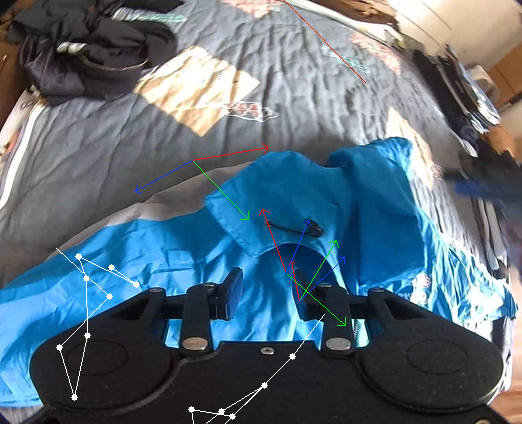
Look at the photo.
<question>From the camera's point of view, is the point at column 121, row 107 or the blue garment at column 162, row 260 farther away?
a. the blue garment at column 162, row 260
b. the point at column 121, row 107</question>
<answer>b</answer>
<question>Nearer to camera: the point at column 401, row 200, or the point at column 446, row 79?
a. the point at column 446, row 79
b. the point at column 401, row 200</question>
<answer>b</answer>
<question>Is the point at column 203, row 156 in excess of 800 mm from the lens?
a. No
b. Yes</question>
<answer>a</answer>
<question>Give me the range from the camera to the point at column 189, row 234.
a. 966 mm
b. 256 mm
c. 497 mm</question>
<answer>b</answer>
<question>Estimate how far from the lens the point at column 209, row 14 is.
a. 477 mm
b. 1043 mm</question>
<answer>a</answer>
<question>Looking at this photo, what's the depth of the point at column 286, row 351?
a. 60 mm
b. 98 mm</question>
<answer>a</answer>
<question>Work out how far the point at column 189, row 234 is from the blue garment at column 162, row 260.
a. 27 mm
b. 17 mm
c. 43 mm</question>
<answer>c</answer>
